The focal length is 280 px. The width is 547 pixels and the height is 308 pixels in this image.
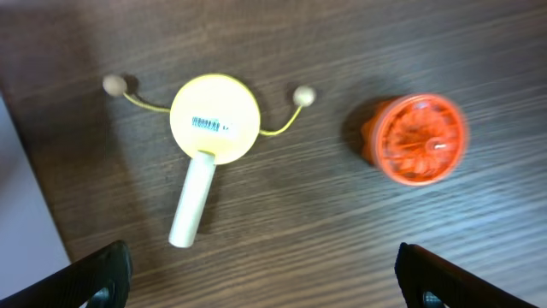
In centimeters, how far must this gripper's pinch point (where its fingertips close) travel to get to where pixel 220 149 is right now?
7.9

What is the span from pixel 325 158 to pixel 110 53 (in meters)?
0.139

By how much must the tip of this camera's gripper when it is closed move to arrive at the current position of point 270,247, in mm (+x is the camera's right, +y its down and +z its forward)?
(0, 28, 88)

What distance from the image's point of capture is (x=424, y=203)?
0.595 feet

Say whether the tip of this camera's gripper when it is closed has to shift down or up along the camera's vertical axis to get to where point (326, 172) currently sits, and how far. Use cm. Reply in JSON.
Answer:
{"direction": "up", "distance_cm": 2.3}

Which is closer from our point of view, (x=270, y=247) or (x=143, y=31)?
(x=143, y=31)

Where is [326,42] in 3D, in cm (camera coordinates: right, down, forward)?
(3.2, -6.4, 15.9)

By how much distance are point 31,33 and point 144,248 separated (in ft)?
0.458

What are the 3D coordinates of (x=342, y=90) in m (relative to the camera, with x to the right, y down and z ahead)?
(0.042, -0.037, 0.165)

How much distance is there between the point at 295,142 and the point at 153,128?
0.085 meters

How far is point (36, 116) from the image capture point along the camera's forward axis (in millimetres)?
159

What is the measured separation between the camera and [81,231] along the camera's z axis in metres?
0.174

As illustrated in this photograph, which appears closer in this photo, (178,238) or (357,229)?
(178,238)

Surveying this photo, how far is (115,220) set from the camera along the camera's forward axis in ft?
0.570

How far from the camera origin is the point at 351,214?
0.181 metres

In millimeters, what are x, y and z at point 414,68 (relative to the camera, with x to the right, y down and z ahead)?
(86, -51, 164)

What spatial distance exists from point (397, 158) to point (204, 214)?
4.70 inches

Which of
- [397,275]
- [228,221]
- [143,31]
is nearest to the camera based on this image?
[397,275]

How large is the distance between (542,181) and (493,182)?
3.3 cm

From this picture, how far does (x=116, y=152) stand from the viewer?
0.543 ft

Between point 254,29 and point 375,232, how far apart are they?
0.148 metres

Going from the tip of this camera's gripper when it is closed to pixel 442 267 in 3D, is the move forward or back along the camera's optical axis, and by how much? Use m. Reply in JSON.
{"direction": "back", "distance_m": 0.021}

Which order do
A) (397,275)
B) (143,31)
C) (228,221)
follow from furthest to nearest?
(228,221), (143,31), (397,275)

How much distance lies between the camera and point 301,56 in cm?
16.0

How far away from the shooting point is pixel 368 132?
0.522ft

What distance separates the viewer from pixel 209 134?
15.7 cm

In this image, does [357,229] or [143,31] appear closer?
[143,31]
